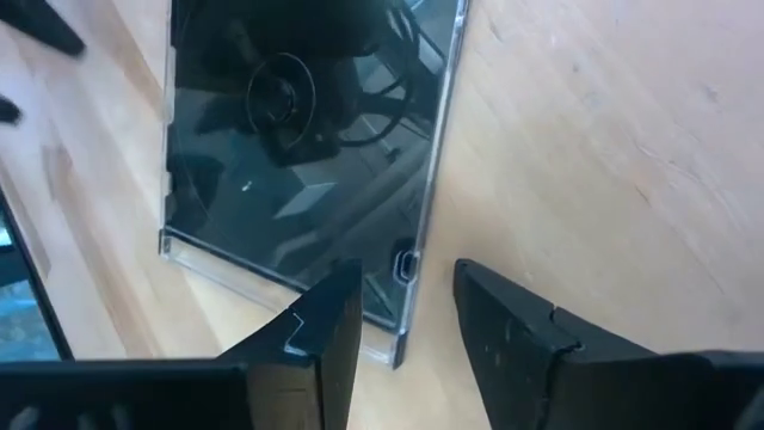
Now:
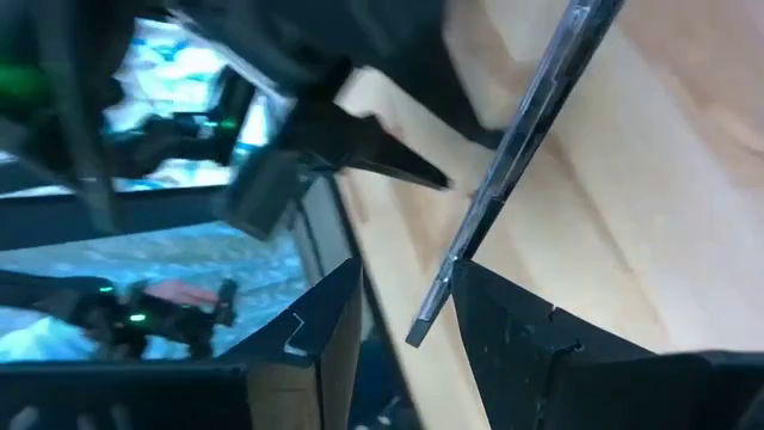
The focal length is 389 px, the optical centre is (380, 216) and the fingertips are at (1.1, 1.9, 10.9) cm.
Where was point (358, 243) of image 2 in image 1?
[46, 296]
